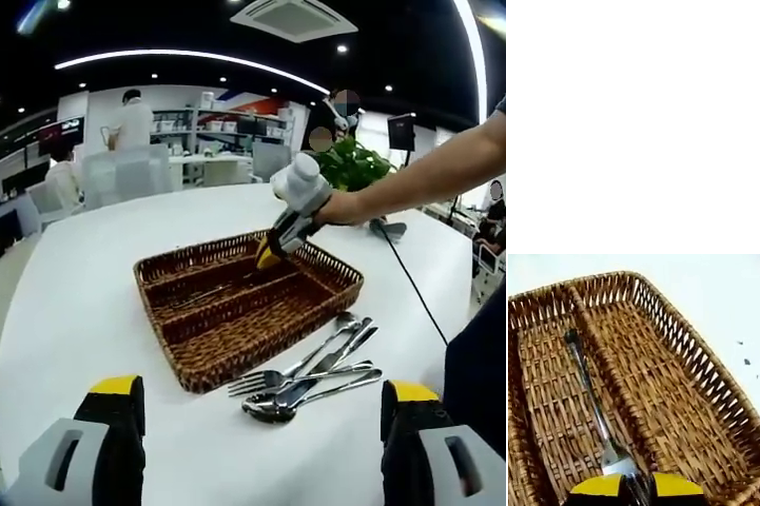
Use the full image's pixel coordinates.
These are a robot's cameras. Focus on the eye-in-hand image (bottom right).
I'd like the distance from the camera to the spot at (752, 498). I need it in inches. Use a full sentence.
The z-distance from the camera to the spot at (752, 498) is 5.7 inches.
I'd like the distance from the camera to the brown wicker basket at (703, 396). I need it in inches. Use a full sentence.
The z-distance from the camera to the brown wicker basket at (703, 396) is 7.7 inches.
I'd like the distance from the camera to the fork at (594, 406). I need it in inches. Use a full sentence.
The z-distance from the camera to the fork at (594, 406) is 7.1 inches.
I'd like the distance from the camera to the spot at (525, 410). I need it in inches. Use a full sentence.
The z-distance from the camera to the spot at (525, 410) is 6.7 inches.
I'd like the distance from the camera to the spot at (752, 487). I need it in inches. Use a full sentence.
The z-distance from the camera to the spot at (752, 487) is 4.4 inches.
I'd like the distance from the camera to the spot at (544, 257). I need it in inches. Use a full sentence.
The z-distance from the camera to the spot at (544, 257) is 13.8 inches.
